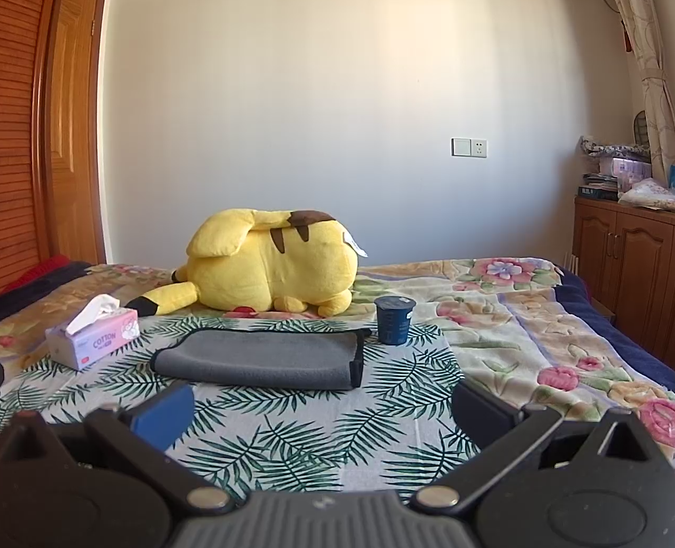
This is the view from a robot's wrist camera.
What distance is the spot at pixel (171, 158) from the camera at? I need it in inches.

70.2

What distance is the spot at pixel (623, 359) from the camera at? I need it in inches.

21.3

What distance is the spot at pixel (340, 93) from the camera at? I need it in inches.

65.3

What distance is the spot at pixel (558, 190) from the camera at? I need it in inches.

65.5

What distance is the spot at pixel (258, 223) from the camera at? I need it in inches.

32.6

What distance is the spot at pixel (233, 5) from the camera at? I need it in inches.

61.8

